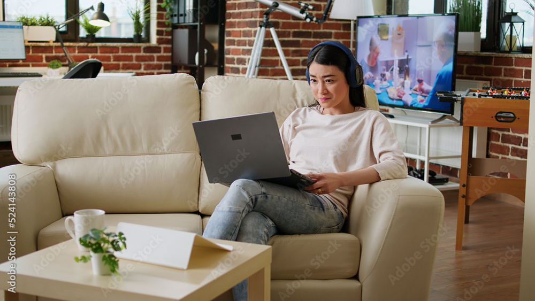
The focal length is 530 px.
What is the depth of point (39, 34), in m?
4.78
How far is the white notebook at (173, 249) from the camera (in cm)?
125.1
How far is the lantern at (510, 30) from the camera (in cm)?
355.3
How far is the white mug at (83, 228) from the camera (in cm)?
127.7
